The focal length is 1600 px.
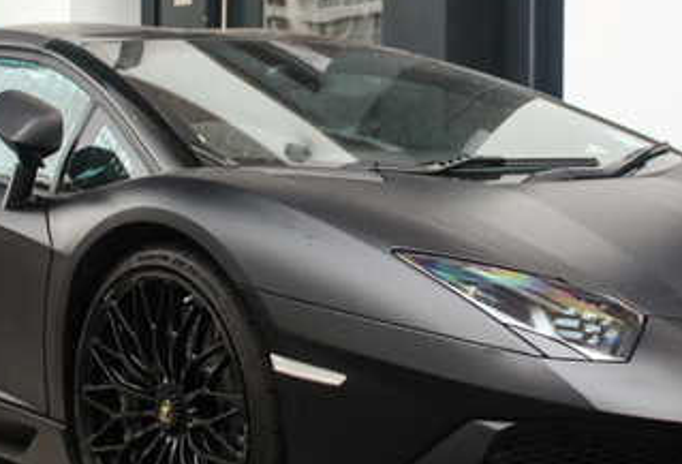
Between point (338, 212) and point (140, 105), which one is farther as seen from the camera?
point (140, 105)

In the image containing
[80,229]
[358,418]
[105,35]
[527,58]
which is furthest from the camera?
[527,58]

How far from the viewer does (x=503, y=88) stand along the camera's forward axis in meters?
4.19

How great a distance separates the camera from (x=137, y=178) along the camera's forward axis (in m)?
3.34

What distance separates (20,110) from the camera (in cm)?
349

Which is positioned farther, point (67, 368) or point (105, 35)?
point (105, 35)

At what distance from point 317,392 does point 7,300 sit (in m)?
1.00

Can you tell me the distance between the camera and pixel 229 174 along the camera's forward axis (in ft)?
10.6

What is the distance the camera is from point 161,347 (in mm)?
3162

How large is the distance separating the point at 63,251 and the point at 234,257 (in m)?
0.55

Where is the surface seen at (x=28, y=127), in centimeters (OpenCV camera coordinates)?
(-67, -23, 343)

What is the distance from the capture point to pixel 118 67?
3696mm

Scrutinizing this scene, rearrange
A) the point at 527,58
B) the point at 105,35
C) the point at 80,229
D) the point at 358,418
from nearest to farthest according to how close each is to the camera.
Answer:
the point at 358,418, the point at 80,229, the point at 105,35, the point at 527,58

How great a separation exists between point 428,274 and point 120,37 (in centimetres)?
149

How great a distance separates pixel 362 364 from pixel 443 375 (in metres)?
0.17

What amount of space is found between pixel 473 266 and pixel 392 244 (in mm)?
155

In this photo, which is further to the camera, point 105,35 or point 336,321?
point 105,35

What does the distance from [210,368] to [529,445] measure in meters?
0.69

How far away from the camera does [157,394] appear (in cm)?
318

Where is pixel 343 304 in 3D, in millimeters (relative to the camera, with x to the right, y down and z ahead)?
(4, 129, 2837)

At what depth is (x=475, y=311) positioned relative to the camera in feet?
8.96

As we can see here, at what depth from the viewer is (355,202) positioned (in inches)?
119

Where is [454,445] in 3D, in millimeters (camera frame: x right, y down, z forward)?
(191, 361, 2701)
